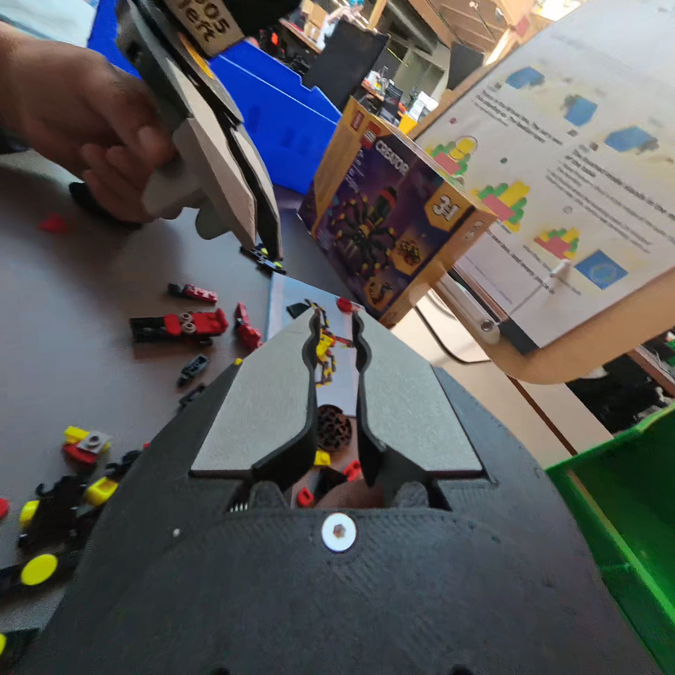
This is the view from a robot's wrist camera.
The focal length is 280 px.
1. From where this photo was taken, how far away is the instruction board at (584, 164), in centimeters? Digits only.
27.3
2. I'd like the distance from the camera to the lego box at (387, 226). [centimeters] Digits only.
27.3
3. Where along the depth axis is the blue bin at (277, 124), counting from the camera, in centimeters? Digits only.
34.0
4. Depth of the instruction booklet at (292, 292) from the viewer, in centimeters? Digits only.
26.2
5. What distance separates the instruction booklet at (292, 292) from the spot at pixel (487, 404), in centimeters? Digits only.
24.5
